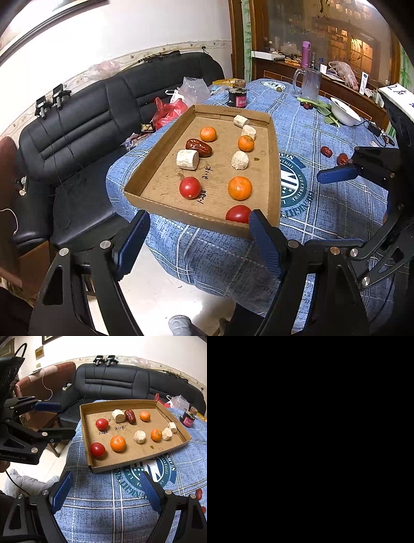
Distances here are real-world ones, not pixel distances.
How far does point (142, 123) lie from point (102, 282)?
42.84 inches

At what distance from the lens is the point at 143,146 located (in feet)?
1.079

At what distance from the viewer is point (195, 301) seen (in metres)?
0.641

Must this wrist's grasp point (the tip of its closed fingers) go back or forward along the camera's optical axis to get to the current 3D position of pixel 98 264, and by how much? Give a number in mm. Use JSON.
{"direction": "back", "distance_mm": 76}

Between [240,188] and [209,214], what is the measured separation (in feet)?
0.177

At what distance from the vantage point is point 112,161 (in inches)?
34.83

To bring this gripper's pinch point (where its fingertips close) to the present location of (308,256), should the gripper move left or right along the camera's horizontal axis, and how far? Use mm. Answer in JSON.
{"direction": "right", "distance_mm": 55}

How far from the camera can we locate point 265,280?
0.139 metres

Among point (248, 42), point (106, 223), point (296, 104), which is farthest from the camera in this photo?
point (248, 42)

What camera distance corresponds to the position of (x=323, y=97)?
0.549 metres

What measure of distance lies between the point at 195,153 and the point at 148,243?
166 millimetres

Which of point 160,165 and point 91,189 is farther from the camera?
point 91,189

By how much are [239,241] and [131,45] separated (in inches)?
56.92

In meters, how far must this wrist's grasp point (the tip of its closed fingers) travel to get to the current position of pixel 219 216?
0.084

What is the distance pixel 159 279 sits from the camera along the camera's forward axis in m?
0.738

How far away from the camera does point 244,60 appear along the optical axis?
4.378 ft

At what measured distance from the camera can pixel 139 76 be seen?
0.942 metres

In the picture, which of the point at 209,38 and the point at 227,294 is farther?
the point at 209,38

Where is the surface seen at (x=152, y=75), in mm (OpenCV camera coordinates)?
(-346, -685, 988)

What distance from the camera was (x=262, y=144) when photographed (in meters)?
0.318

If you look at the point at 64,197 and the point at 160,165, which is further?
the point at 64,197

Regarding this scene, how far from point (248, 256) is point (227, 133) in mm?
262

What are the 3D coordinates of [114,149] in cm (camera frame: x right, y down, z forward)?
(-57.8, -13.4, 97.5)

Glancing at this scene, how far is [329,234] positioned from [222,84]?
1196 mm

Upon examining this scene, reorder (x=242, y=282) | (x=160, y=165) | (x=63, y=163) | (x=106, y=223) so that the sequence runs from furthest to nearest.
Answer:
(x=63, y=163) > (x=106, y=223) > (x=160, y=165) > (x=242, y=282)

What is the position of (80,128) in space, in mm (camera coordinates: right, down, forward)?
(-781, -268, 809)

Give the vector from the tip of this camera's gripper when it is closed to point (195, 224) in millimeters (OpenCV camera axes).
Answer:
(-4, 33, 57)
